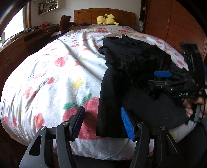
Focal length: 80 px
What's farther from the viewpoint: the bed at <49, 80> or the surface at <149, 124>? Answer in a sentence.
Comparing the surface at <149, 124> and the bed at <49, 80>, the more distant object is the bed at <49, 80>.
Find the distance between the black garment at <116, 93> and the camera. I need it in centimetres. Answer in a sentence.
Seen from the camera, the black garment at <116, 93> lies at a depth of 14.5 centimetres.
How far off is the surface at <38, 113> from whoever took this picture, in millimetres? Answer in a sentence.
Seen from the camera, the surface at <38, 113> lies at a depth of 126 millimetres.
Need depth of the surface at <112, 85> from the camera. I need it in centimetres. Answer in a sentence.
The camera is separated from the surface at <112, 85> by 14.8 centimetres.
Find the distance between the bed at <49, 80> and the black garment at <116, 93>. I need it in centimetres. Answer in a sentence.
The segment joining the bed at <49, 80> and the black garment at <116, 93> has a length of 19.9 centimetres.
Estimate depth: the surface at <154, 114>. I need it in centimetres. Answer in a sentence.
The surface at <154, 114> lies at roughly 12.7 centimetres from the camera.
